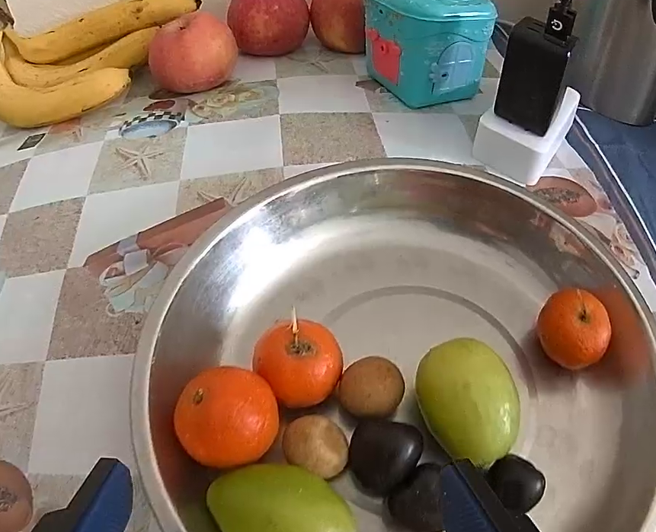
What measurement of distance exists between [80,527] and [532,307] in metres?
0.221

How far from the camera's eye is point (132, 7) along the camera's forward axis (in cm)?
35.0

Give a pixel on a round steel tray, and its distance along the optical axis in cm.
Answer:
(436,215), 24.8 cm

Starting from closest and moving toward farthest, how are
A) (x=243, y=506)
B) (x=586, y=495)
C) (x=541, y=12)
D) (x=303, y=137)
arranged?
(x=243, y=506), (x=586, y=495), (x=303, y=137), (x=541, y=12)

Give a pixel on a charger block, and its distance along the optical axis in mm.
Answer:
(532, 123), 269 mm

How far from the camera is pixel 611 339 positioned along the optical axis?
0.196 metres

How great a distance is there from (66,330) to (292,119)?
207mm

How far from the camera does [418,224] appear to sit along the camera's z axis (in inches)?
9.84

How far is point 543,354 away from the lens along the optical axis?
0.209 m

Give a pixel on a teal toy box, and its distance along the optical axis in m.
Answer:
(429, 39), 0.287 m

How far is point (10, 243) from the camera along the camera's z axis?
0.262 metres

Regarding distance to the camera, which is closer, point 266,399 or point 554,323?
point 266,399

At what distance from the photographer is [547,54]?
0.229 metres

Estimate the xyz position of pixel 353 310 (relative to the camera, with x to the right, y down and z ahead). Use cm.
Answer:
(1.3, 2.2, 22.5)

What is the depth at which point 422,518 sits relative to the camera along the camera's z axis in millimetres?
149

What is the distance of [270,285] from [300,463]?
95 millimetres

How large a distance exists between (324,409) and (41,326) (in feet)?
0.531

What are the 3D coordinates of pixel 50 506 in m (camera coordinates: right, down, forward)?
(-0.123, 0.104, 0.161)

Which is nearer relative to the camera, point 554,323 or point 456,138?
point 554,323

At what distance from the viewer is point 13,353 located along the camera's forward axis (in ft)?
0.691
